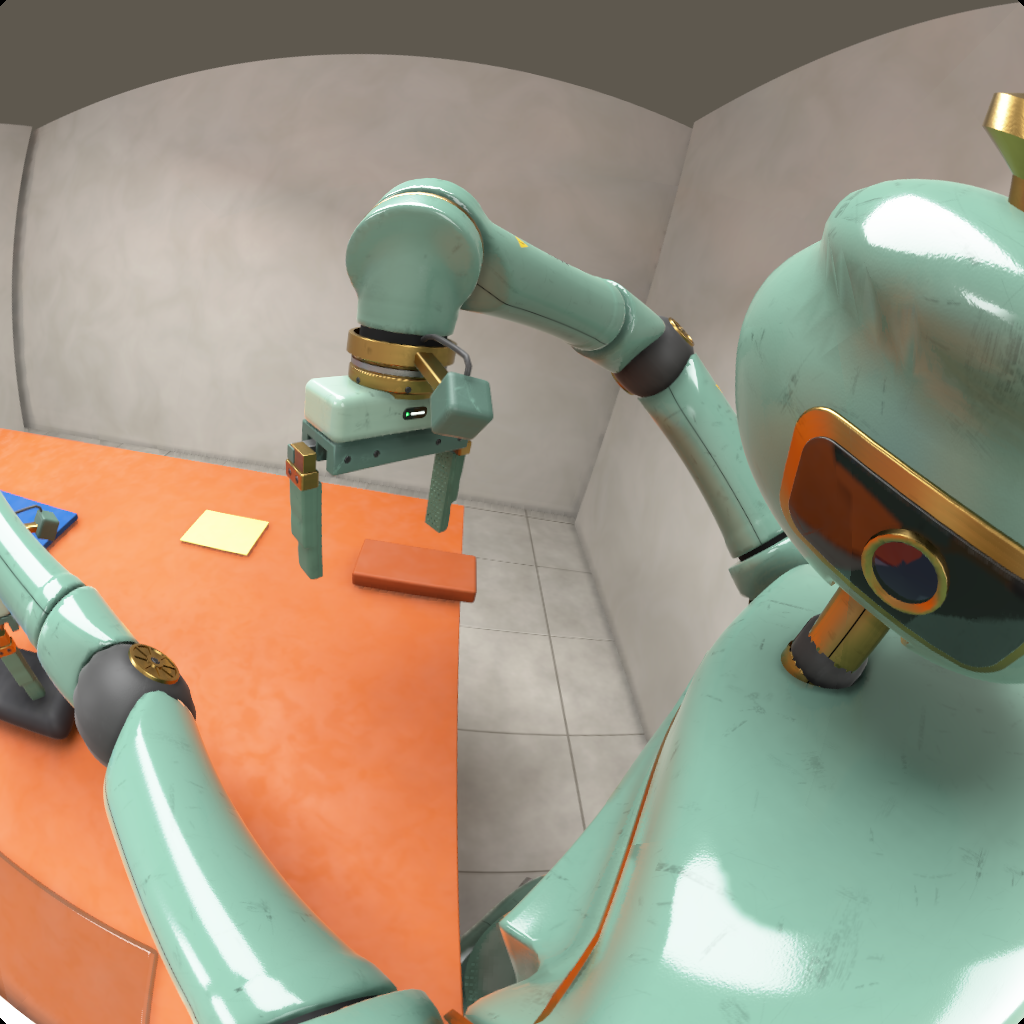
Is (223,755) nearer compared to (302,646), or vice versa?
(223,755)

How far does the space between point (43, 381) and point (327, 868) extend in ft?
12.029

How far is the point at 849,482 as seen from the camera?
0.242 feet

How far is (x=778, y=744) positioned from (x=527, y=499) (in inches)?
91.98

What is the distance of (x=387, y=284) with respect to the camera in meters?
0.207

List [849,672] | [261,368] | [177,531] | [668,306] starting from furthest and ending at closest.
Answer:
1. [261,368]
2. [668,306]
3. [177,531]
4. [849,672]

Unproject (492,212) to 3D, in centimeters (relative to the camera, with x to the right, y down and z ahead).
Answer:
(-8.9, -137.4, 166.2)

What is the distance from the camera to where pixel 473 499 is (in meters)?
2.422

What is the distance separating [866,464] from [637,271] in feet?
7.172

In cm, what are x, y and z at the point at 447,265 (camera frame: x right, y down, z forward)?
(-3.5, -13.4, 20.8)

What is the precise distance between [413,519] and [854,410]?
74.7 cm

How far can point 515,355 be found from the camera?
79.93 inches

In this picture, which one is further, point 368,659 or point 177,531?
point 177,531

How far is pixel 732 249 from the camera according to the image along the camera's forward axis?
3.785 ft

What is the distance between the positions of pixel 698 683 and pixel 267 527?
2.245 feet

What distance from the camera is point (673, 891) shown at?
0.252 feet

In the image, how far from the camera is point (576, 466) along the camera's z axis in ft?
7.751

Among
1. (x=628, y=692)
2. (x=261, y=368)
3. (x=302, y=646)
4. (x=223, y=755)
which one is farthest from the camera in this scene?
(x=261, y=368)

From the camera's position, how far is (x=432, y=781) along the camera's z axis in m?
0.370

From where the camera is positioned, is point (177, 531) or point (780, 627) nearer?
point (780, 627)

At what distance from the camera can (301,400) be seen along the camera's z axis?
204.4 centimetres

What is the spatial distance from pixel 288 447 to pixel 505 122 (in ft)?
6.936

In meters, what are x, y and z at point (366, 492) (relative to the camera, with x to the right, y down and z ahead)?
(-0.284, -0.038, 0.814)
